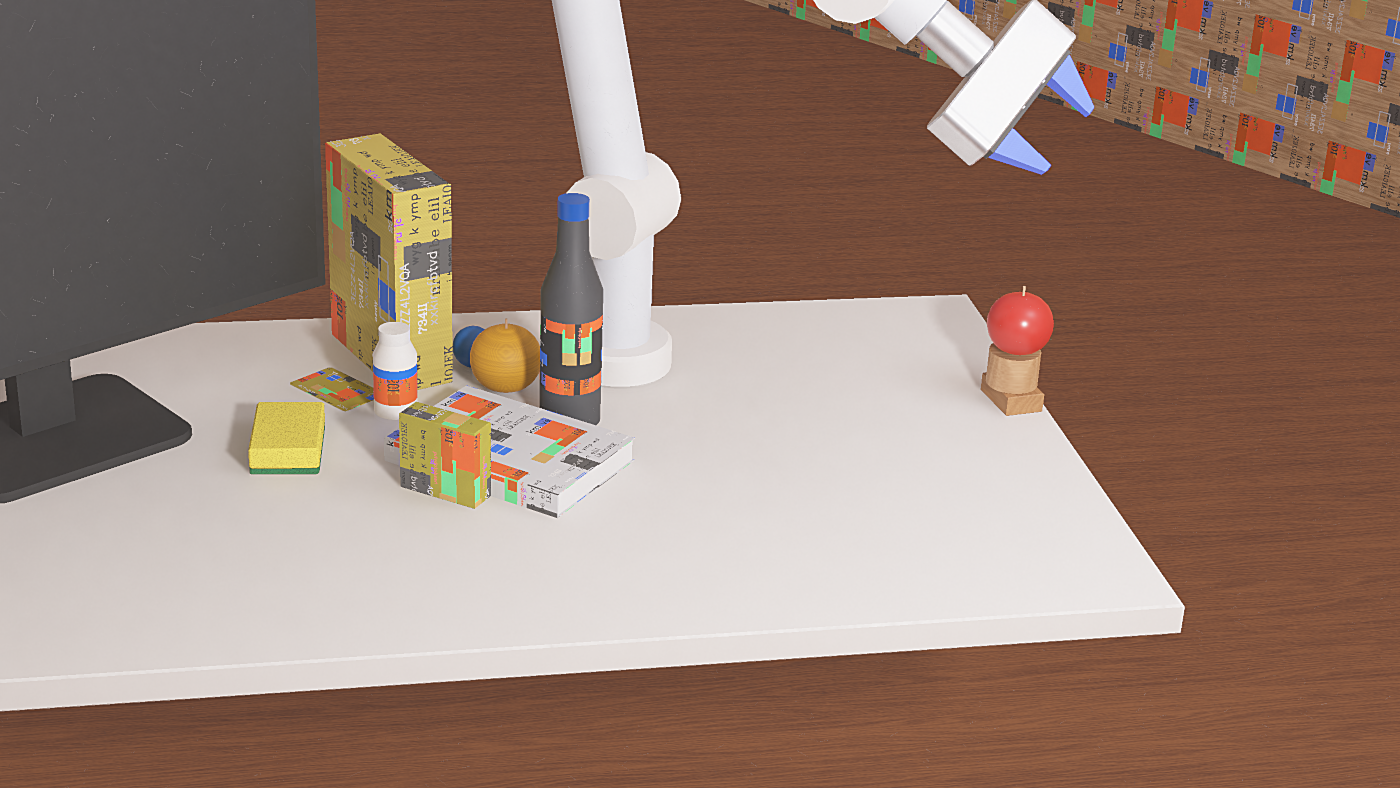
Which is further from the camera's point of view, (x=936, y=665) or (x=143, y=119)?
(x=936, y=665)

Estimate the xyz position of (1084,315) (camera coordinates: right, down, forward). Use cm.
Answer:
(72.1, -14.7, 418.5)

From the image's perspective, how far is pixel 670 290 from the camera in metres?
4.21

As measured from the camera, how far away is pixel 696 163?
15.804 feet

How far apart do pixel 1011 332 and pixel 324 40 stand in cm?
358.7

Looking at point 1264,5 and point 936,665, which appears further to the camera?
point 1264,5

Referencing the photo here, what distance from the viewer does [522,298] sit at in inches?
163.26

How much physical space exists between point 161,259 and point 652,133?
2.92 m

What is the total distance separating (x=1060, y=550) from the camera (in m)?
2.00

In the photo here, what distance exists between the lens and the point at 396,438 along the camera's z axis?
2.09 m

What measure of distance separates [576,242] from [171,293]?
1.295ft

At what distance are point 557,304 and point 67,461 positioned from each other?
0.47 meters

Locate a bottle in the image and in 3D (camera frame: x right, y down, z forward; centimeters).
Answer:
[394, 371], at (-29.4, -2.2, 215.0)

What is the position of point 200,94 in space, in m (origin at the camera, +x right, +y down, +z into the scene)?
(-0.465, -0.279, 2.077)

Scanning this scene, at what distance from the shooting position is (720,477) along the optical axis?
82.55 inches

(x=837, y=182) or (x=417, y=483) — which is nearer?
(x=417, y=483)

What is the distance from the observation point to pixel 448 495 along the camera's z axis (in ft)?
6.66

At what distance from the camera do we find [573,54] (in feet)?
7.03
